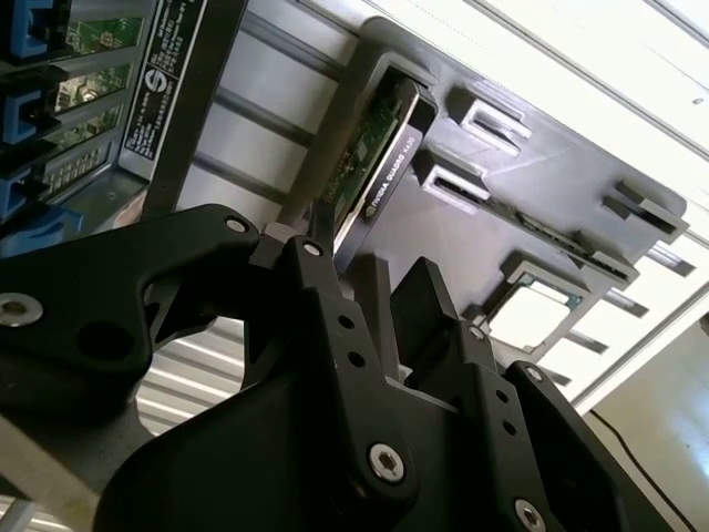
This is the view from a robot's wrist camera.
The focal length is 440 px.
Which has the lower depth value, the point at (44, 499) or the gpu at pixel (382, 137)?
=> Checking the point at (44, 499) against the gpu at pixel (382, 137), the one with less depth is the point at (44, 499).
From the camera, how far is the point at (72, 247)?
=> The depth of the point at (72, 247) is 7.6 cm.
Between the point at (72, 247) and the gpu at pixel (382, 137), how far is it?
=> The direct distance between the gpu at pixel (382, 137) and the point at (72, 247) works out to 12.2 cm.
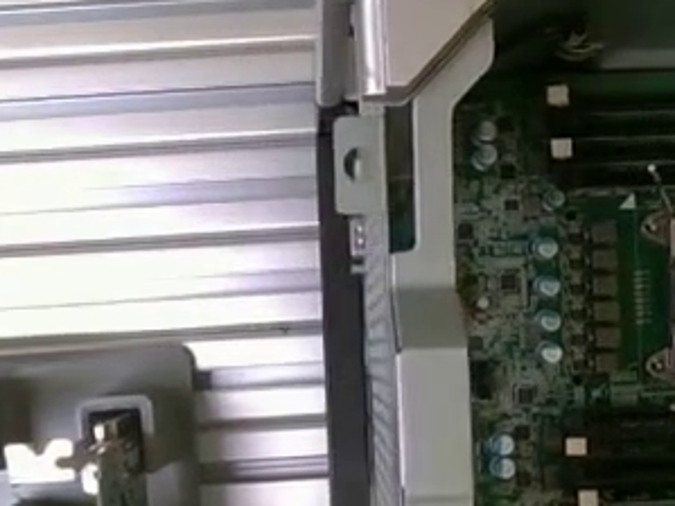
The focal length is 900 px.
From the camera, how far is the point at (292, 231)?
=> The depth of the point at (292, 231) is 38.2 cm.
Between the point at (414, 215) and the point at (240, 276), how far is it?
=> The direct distance between the point at (240, 276) and the point at (414, 215) works out to 16.6 cm.
